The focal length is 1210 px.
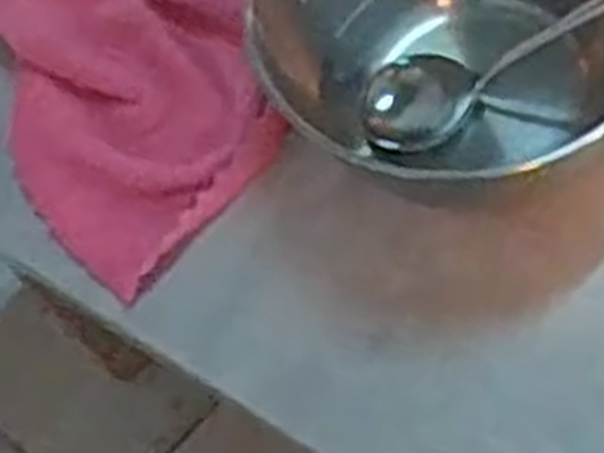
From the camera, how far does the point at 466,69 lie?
1.609 ft

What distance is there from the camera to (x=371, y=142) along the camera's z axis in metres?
0.502

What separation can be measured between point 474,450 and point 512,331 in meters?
0.050

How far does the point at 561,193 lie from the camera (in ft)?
1.596

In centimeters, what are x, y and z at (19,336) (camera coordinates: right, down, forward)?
(-22.4, 9.1, 106.3)

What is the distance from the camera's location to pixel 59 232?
519 millimetres

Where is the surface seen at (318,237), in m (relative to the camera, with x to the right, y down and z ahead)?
(0.008, 0.005, 0.500)

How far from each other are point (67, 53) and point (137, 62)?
0.031 metres

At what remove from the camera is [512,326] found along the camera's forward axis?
46.5 centimetres

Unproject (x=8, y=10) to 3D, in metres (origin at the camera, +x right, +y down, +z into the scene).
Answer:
(-0.124, -0.094, 0.573)

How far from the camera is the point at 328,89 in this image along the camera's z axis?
1.647 feet

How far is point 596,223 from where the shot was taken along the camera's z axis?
478 mm

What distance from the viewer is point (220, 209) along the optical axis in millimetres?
511

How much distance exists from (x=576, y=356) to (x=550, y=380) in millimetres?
14

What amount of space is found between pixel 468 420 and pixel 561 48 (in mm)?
157

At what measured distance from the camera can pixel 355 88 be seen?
506mm
